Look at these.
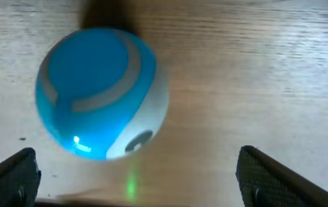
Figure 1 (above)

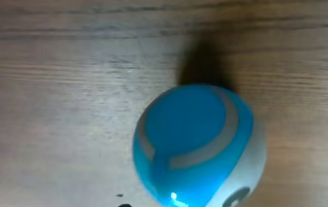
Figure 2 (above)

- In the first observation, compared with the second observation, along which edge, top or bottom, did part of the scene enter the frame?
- bottom
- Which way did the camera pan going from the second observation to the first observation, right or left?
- right
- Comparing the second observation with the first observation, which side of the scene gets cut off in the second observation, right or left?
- right
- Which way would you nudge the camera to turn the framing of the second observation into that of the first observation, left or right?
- right
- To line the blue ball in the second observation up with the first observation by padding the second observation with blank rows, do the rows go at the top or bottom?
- bottom
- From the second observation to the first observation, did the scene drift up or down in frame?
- up
